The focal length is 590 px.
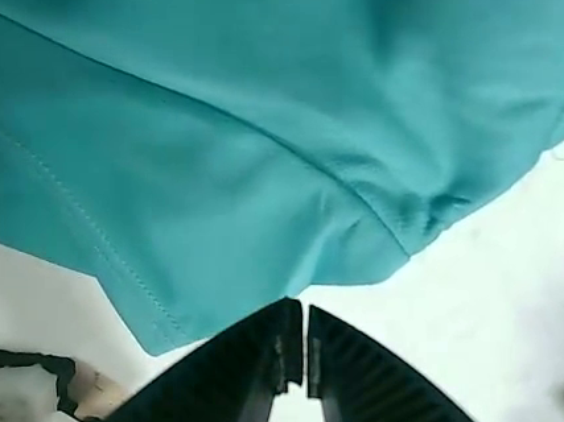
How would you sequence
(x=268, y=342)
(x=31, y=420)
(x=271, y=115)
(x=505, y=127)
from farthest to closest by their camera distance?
1. (x=31, y=420)
2. (x=271, y=115)
3. (x=505, y=127)
4. (x=268, y=342)

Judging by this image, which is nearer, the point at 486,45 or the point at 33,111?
the point at 486,45

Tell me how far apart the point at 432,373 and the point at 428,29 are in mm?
118

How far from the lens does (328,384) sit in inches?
4.47

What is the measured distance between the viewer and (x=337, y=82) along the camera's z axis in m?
0.151

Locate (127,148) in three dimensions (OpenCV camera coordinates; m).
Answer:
(-0.045, -0.018, 0.180)

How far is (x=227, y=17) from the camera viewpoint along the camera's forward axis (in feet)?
0.498

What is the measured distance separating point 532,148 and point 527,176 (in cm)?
1.2

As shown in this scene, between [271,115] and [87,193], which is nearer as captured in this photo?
[271,115]

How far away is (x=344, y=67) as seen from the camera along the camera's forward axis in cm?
14.9

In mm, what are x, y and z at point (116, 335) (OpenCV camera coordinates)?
(-62, 47, 229)

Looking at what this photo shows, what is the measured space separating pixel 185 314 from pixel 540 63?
137 millimetres

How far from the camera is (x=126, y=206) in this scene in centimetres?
19.0

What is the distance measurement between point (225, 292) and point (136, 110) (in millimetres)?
64

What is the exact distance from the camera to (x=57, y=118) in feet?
0.592

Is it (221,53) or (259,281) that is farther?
(259,281)

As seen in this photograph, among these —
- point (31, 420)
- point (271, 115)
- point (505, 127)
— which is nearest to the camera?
point (505, 127)

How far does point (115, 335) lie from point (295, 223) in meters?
0.095

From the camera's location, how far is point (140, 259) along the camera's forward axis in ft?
0.652

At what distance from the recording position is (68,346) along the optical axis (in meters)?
0.239

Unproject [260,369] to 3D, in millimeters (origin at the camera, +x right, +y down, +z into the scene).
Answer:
(-4, 30, 111)

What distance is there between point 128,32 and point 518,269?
126 millimetres

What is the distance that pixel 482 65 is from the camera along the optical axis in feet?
0.441
